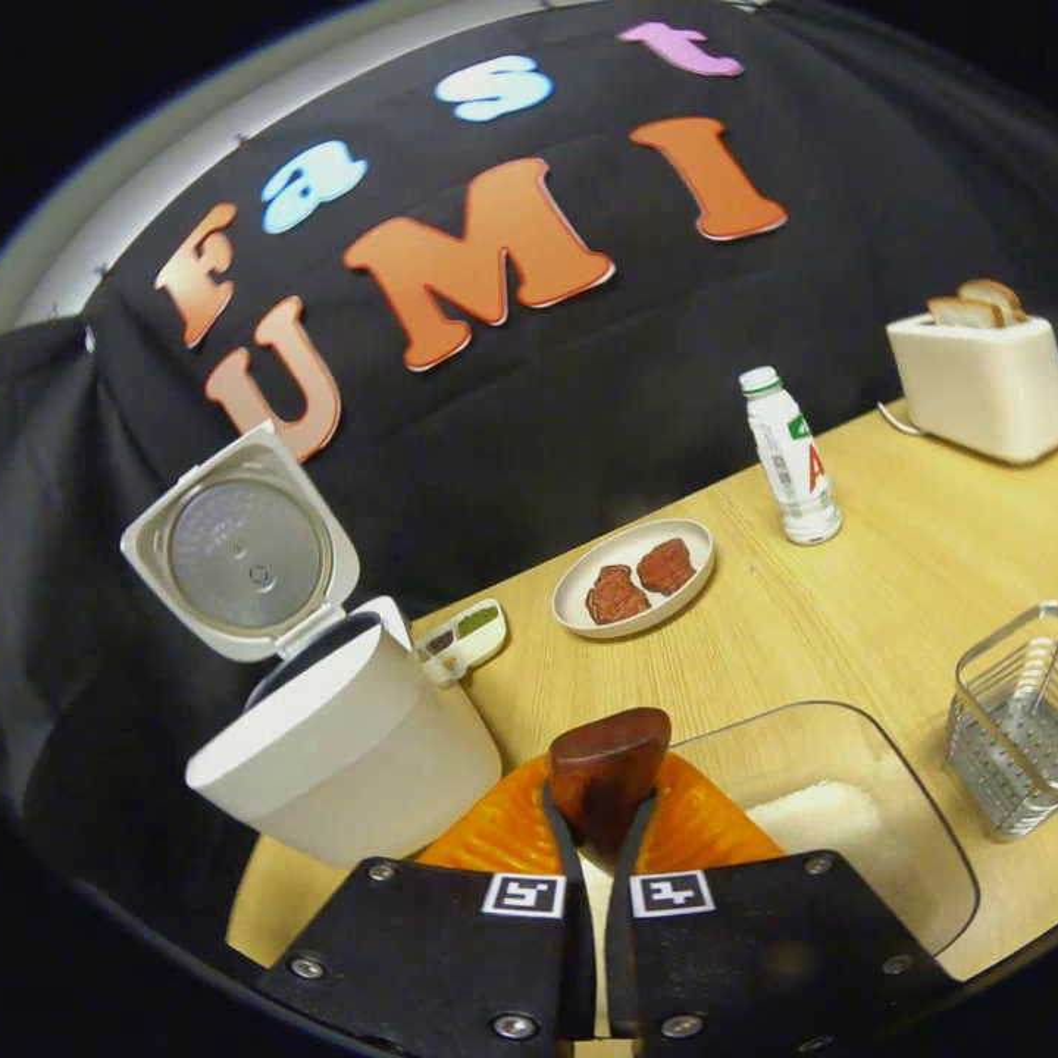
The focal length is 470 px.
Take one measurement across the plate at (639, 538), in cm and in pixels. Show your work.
Actual span ≈ 19.2 cm
Edge pixels: (557, 619), (711, 542)
Apparent span = √((711 - 557)² + (619 - 542)²) = 172 px
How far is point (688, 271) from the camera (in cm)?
56.8
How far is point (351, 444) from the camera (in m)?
0.729
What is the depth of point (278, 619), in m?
0.447
